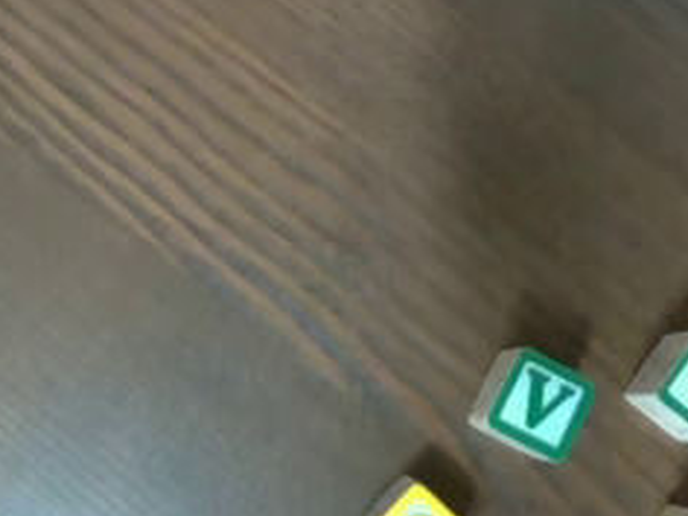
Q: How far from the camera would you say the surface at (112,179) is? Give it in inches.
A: 13.6in
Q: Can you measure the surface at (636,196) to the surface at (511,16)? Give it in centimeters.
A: 8.5cm
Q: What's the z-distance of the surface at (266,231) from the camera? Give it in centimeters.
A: 34.7cm
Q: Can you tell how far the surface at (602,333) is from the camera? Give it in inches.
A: 13.9in
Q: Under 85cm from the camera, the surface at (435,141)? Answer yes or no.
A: yes
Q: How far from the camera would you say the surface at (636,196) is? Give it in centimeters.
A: 36.1cm
